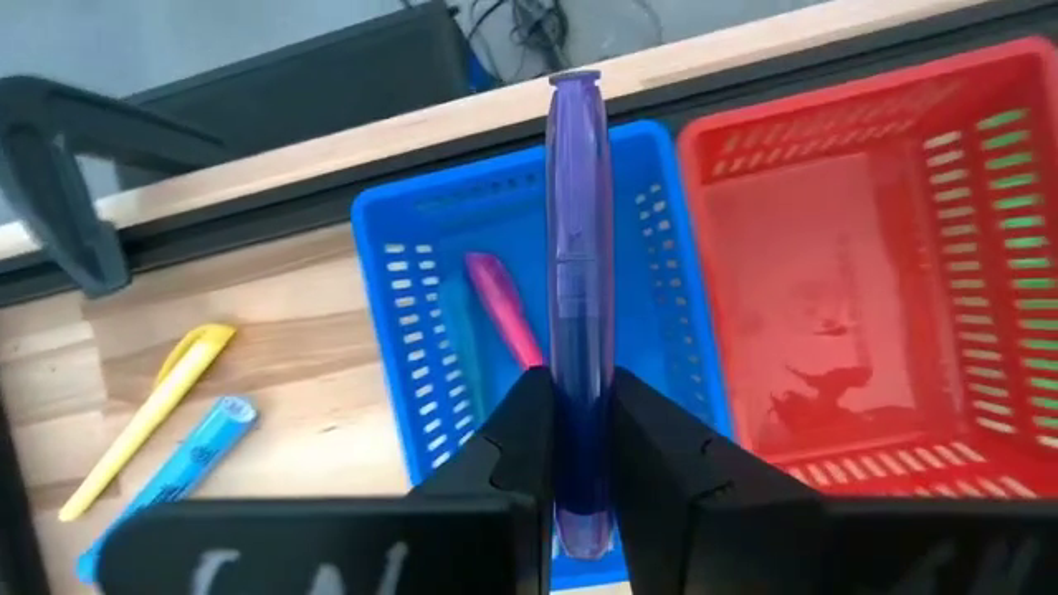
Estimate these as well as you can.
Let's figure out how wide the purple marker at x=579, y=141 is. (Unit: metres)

About 0.011 metres.

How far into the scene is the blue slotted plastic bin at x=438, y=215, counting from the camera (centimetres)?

About 21.2 centimetres.

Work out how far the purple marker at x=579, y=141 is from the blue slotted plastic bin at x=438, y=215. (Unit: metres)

About 0.126 metres.

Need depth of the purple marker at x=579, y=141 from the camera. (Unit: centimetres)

About 9.4 centimetres.

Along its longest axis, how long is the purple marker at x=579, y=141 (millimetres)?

About 87 millimetres.

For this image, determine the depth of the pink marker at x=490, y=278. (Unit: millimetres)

About 232 millimetres.

